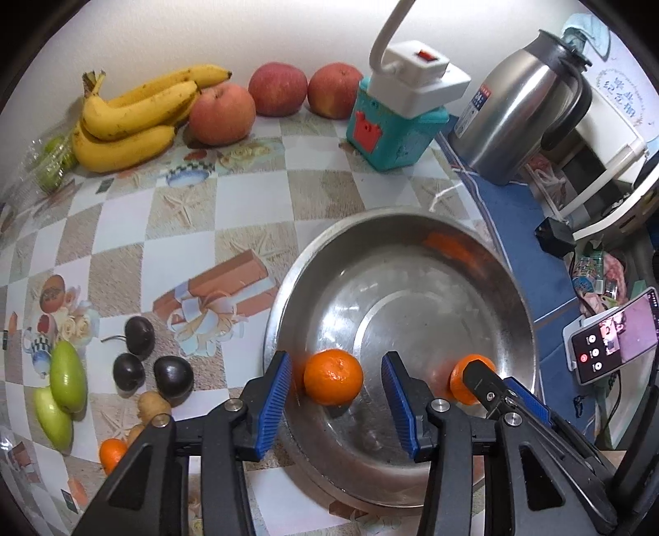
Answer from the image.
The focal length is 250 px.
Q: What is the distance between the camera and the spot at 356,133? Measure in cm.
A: 23.7 cm
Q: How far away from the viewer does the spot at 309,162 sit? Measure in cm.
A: 23.2 cm
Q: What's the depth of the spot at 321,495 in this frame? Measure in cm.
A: 13.8 cm
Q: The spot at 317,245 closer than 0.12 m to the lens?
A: no
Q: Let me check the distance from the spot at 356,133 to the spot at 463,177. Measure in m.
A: 0.160 m
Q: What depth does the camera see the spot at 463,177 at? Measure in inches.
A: 11.2 in
